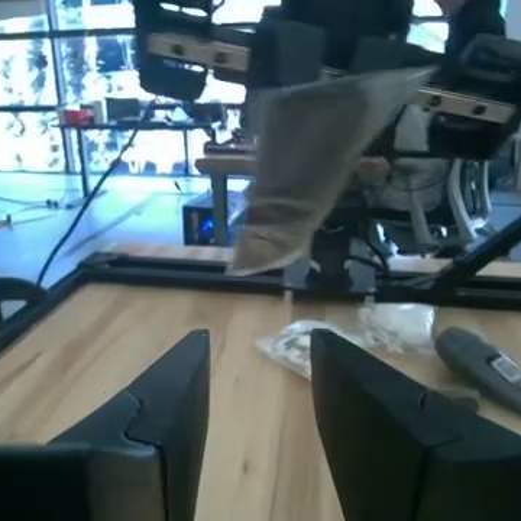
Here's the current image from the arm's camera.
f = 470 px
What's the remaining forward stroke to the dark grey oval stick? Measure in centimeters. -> Close to 28.6 cm.
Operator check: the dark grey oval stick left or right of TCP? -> Hmm, right.
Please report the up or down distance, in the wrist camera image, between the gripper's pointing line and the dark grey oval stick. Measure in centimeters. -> 17.8 cm down relative to the gripper axis.
